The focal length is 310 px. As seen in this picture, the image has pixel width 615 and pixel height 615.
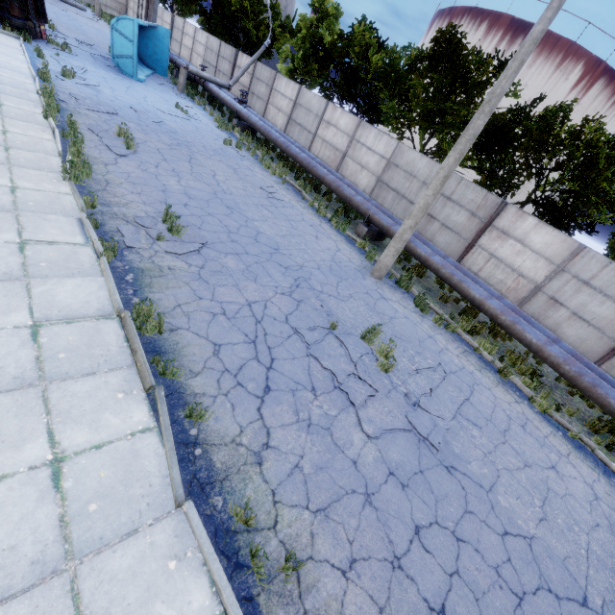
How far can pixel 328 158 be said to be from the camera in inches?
706

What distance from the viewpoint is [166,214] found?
7.52 metres

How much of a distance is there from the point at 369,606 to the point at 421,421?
10.3 feet

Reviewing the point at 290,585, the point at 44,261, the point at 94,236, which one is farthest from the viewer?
the point at 94,236

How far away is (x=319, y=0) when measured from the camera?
23922 mm

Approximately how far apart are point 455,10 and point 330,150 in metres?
84.1

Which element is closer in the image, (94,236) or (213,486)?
(213,486)

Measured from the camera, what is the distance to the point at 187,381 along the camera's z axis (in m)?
4.50

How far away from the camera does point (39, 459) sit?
10.3ft

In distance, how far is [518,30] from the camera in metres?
61.3

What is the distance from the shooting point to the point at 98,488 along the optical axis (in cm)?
315

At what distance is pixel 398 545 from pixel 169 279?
18.7 ft

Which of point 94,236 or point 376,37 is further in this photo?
point 376,37

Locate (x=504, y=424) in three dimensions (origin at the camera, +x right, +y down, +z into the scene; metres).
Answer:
(4.55, 2.69, 7.08)

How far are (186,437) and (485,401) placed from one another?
691 cm

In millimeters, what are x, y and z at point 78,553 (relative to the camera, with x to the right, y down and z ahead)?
(-2044, 2198, 2742)

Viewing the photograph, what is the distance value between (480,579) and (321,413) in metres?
2.96

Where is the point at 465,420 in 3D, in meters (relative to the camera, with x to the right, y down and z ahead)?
(3.38, 2.41, 6.57)

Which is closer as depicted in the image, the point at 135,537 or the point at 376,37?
the point at 135,537

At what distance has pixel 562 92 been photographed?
62906mm

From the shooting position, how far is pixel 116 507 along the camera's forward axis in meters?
3.09

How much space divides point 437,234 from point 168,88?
65.1 ft

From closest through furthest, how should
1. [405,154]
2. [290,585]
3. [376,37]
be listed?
[290,585] < [405,154] < [376,37]
